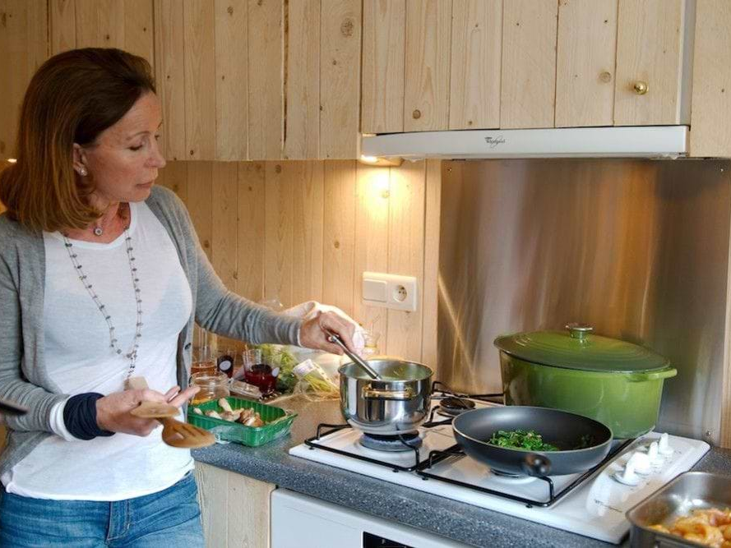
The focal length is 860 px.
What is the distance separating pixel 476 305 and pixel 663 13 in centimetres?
83

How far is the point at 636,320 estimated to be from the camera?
6.01 ft

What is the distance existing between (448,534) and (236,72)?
1152 millimetres

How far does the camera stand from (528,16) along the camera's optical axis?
1570 mm

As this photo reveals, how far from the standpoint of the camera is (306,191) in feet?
7.71

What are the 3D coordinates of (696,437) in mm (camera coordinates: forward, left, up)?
(1790, -685, -338)

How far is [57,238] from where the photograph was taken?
1527 millimetres

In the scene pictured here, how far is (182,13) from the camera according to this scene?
6.83ft

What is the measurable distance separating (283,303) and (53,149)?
106 centimetres

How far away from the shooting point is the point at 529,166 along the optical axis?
1.94 metres

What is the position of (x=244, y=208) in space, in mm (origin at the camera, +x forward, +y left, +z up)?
(2492, 352, 191)

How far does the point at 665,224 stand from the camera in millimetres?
1777

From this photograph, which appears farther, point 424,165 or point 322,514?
point 424,165

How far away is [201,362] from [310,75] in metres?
0.84

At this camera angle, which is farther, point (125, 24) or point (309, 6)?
point (125, 24)

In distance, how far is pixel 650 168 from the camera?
1.79 m

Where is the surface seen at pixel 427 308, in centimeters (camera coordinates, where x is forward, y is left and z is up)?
(214, -16, -9)

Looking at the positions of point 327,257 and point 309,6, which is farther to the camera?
point 327,257

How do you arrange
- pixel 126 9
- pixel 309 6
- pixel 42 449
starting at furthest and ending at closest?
1. pixel 126 9
2. pixel 309 6
3. pixel 42 449

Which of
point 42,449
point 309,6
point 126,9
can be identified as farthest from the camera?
point 126,9

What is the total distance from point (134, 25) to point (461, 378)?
1.22 m

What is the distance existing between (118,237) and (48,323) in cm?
21

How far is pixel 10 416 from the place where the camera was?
147cm
